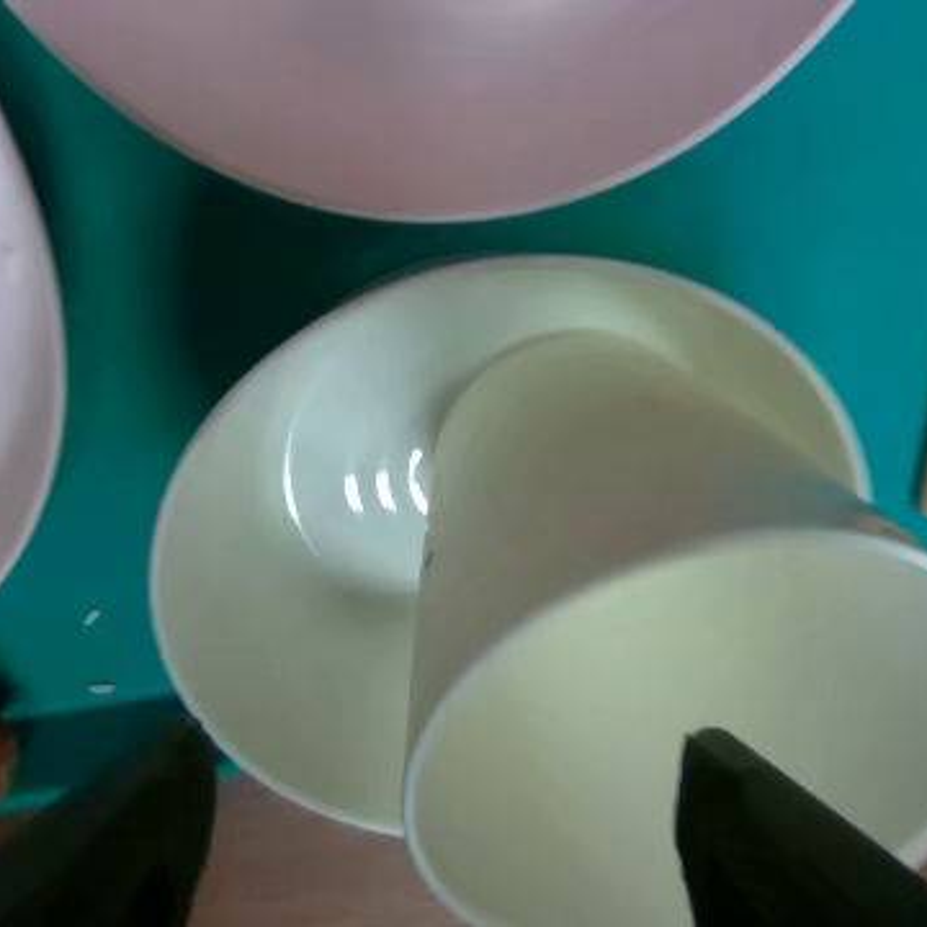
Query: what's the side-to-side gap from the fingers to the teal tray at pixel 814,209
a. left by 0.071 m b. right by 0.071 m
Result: b. right by 0.071 m
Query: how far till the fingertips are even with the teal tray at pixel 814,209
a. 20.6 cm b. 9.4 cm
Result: b. 9.4 cm
